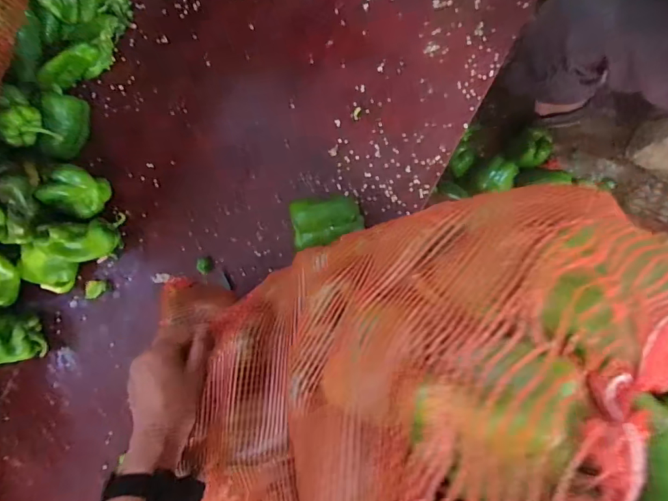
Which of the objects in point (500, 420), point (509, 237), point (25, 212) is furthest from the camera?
point (25, 212)

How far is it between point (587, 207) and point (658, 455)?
0.490 ft

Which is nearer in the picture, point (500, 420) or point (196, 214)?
point (500, 420)

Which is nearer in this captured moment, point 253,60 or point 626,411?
point 626,411

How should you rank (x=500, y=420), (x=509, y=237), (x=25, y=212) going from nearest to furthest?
1. (x=500, y=420)
2. (x=509, y=237)
3. (x=25, y=212)

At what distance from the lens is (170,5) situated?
72.7 cm

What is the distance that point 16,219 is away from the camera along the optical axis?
652mm

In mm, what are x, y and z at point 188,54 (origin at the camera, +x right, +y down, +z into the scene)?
(-243, -330, 729)

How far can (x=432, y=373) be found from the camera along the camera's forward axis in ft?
0.79

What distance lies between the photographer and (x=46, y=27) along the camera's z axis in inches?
27.71

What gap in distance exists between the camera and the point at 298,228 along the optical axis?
64.4 cm

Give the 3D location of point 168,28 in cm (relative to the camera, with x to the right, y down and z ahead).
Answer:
(-27.8, -37.5, 73.1)

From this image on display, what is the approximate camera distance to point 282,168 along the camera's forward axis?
0.71 m

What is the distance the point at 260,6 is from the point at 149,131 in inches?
10.93

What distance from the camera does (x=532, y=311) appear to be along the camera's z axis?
23.1 cm

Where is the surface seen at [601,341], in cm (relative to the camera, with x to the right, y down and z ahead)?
(13.8, 4.6, 22.7)

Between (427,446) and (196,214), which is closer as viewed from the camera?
(427,446)

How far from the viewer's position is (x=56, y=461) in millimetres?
810

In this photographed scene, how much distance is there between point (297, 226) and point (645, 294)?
46.3 cm

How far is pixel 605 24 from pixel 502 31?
0.14 meters

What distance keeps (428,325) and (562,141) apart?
885 millimetres

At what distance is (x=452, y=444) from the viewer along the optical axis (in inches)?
8.38

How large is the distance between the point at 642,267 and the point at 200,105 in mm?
679
